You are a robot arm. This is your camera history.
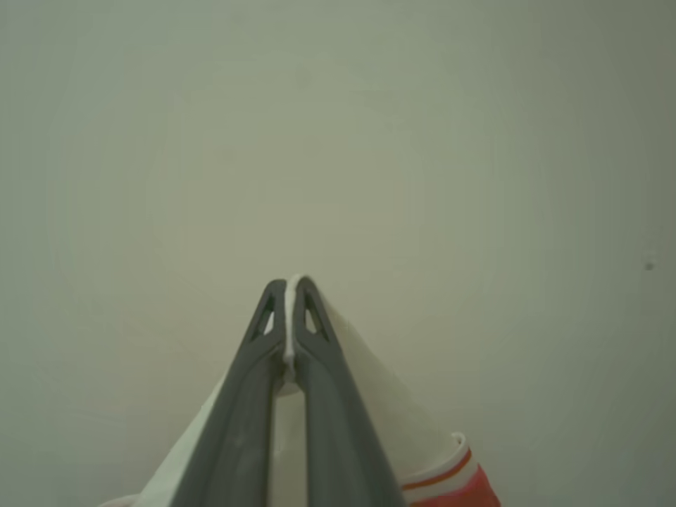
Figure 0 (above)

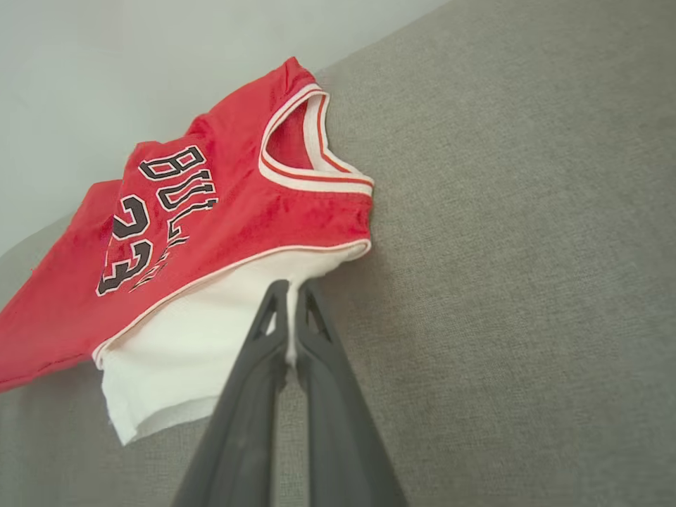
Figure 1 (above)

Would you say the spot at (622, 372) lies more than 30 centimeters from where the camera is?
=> no
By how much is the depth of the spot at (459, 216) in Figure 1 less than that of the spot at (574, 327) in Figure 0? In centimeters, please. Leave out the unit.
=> 6.5
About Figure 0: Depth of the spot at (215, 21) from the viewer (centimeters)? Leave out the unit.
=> 34.9
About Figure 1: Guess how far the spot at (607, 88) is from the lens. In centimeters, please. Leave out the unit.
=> 23.9
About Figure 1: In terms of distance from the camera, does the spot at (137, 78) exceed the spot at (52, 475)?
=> yes
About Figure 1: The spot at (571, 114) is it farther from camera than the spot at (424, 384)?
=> yes
